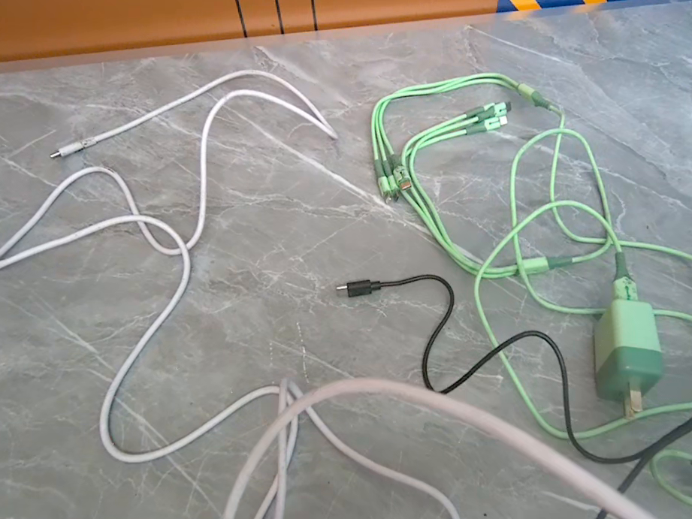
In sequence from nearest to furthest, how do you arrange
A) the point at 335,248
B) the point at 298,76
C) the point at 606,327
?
the point at 606,327, the point at 335,248, the point at 298,76

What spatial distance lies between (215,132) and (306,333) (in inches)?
7.86

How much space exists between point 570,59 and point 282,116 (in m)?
0.283

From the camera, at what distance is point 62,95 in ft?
1.597

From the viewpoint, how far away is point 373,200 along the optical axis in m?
0.395

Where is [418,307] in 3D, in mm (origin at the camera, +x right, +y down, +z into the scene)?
(51, 31, 341)

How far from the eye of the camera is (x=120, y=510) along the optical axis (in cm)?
29.2

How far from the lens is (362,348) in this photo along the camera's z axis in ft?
1.079

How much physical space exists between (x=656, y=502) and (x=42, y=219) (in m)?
0.447

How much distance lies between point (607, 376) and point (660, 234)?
0.462 feet

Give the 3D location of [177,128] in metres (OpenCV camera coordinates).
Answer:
(-0.136, -0.103, 0.455)

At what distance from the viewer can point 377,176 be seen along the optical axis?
1.318 ft

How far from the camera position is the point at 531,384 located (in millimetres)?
303

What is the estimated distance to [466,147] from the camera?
418mm

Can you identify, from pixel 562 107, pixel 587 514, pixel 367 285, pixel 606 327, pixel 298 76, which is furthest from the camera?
pixel 298 76

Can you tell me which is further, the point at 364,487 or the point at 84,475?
the point at 84,475

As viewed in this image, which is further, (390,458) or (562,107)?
(562,107)

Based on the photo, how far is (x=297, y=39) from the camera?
0.513m

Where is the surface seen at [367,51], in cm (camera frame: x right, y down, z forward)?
(2.4, -18.9, 49.7)

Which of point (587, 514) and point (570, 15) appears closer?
point (587, 514)

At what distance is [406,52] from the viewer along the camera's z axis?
494 millimetres

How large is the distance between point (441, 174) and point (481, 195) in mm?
38

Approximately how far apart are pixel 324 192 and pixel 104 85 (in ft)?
0.764
